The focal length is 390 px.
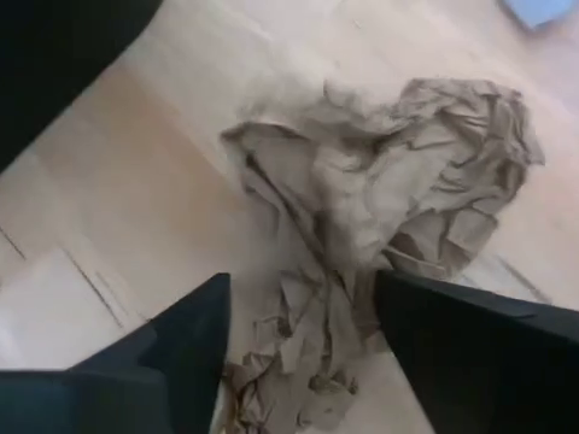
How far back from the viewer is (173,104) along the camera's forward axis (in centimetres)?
11.9

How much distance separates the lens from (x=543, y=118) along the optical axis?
11.1 centimetres

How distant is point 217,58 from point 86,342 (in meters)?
0.094

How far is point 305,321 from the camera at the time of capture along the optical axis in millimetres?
99

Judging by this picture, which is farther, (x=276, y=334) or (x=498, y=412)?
(x=276, y=334)

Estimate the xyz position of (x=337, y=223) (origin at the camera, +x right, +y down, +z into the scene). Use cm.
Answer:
(1.2, 0.2, 10.0)

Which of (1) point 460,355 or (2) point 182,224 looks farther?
(2) point 182,224

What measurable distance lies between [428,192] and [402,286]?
2.9 cm

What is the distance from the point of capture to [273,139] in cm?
10.8

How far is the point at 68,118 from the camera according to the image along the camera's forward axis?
120mm

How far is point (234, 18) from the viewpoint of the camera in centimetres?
12.2

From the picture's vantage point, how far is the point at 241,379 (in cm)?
10.2

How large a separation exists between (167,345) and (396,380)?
0.221ft

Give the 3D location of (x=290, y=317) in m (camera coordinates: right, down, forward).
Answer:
(0.000, 0.026, 0.102)

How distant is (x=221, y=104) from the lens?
4.63 inches

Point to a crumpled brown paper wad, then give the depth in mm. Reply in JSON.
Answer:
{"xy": [386, 217], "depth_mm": 101}
